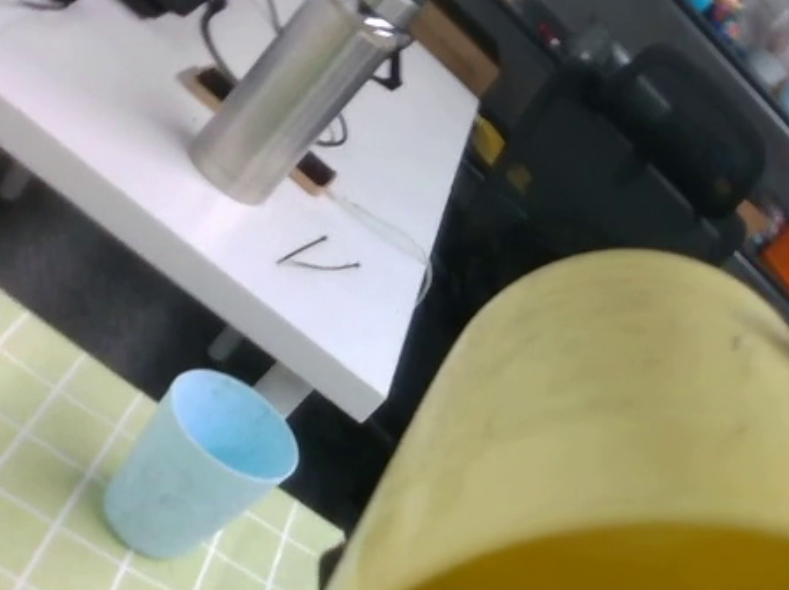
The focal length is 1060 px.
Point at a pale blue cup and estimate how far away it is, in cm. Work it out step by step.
Location: (192, 466)
Opposite edges: (147, 424), (238, 515)
Size in pixels = √((238 − 147)² + (515 − 424)²) = 129 px
True size ≈ 8.7 cm
Distance = focal length × true size ÷ size in pixels = 1060 × 8.7 ÷ 129 = 71.5 cm
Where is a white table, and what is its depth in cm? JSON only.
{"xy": [150, 176], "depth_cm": 103.7}
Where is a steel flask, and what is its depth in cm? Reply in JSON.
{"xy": [297, 79], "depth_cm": 105.8}
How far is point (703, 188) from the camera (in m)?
2.125
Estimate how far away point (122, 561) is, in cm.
74.8
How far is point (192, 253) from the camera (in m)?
0.998
